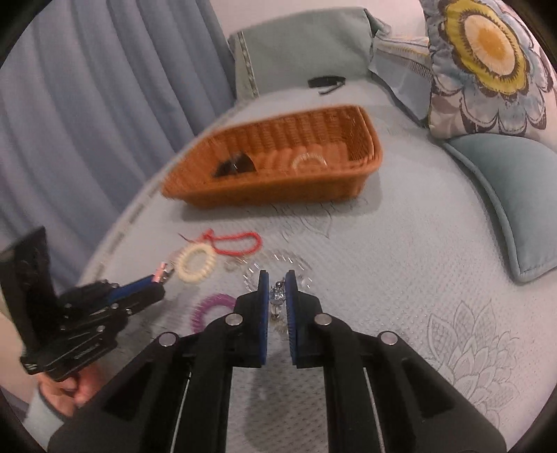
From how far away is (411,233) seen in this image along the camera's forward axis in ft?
0.62

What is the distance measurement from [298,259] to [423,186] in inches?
7.58

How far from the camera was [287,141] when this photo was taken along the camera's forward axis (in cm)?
34.5

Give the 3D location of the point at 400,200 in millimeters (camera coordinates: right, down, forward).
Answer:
(145, -30, 223)

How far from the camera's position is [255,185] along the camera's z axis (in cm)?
21.3

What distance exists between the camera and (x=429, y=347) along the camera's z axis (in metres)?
0.12

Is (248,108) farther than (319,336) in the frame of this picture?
Yes

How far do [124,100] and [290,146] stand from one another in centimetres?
64.5

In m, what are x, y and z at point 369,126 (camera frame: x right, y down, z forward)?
(0.111, -0.120, 0.222)

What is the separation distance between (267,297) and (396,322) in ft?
0.38

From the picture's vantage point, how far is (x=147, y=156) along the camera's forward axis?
2.176ft

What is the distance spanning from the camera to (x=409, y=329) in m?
0.13

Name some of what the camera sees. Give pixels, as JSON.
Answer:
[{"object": "clear bracelet", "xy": [310, 161]}, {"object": "teal cushion", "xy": [505, 185]}]

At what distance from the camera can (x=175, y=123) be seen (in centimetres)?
73.7

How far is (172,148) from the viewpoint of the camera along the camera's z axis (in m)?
0.76

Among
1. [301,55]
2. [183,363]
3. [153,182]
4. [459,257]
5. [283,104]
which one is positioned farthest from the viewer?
[301,55]

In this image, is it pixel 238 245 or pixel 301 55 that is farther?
pixel 301 55

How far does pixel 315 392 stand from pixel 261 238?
0.17 meters
